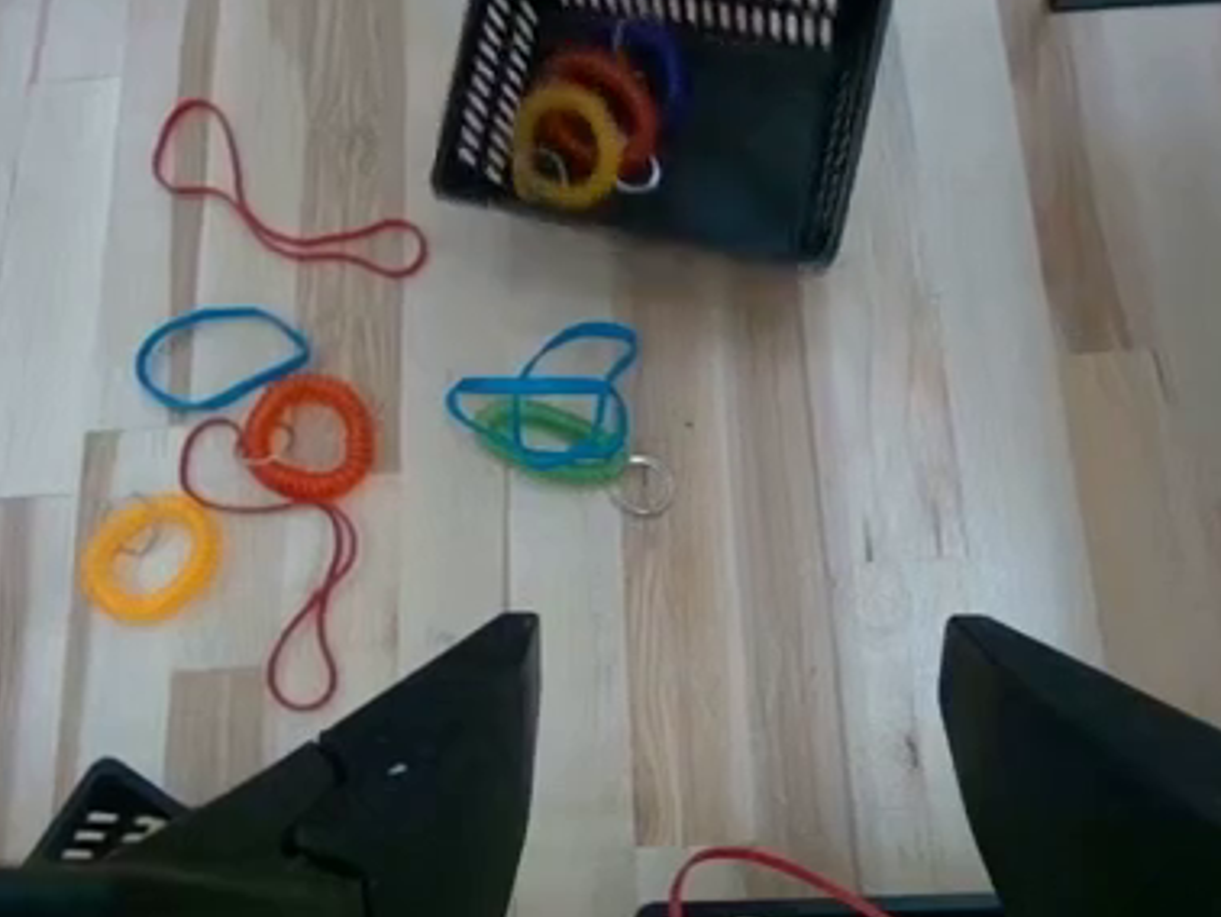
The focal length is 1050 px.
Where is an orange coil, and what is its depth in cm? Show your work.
Location: (308, 485)
Opposite edges: (284, 493), (339, 383)
Apparent size = √((339 − 284)² + (493 − 383)²) = 123 px
True size ≈ 4.9 cm
Depth = focal length × true size ÷ apparent size = 1050 × 4.9 ÷ 123 = 41.8 cm
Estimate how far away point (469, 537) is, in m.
0.41
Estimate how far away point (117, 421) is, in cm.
43.1
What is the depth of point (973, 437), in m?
0.41
